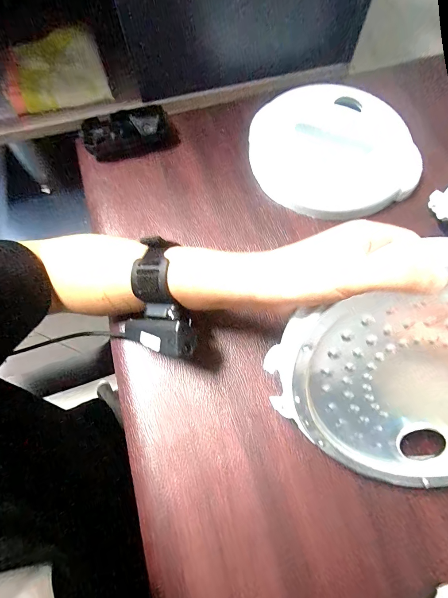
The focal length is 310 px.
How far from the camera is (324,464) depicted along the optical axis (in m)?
0.281

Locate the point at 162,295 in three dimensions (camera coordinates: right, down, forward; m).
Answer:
(-0.052, -0.003, 0.259)

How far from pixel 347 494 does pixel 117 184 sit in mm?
421

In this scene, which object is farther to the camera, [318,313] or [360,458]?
[360,458]

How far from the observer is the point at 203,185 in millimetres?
392

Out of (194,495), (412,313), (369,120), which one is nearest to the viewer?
(412,313)

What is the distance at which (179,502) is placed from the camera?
0.889ft

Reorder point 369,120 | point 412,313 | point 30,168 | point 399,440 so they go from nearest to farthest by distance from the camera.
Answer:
point 412,313, point 399,440, point 369,120, point 30,168

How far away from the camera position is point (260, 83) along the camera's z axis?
449mm

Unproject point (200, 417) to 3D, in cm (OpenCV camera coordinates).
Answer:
(-2.3, 11.5, 29.8)

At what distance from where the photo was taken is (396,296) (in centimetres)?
21.1

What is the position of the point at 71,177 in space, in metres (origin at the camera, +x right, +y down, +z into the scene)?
(-0.261, -0.208, 0.528)

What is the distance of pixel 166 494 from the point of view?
10.74 inches

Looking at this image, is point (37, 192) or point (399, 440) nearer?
point (399, 440)

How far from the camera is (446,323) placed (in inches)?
8.39

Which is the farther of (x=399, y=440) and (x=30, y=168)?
(x=30, y=168)

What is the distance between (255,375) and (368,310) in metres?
0.134

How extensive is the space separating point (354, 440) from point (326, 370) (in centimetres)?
7.1

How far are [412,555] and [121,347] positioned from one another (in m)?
0.314

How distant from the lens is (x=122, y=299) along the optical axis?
0.909ft

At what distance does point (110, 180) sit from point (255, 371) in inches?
11.79

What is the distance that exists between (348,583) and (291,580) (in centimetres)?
4.7

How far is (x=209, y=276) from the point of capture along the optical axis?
235 millimetres
